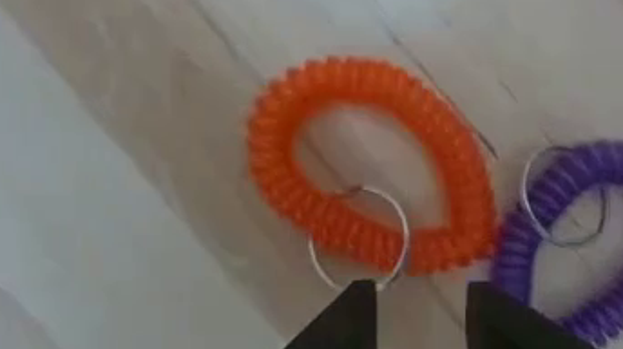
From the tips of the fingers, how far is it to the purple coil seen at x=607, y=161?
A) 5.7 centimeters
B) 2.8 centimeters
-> A
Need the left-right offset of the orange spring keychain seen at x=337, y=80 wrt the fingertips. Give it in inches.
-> Left by 0.7 inches
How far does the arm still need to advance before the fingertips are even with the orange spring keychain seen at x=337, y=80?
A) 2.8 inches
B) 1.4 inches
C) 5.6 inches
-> B
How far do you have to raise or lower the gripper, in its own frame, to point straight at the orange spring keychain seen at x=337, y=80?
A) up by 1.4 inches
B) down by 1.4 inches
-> A
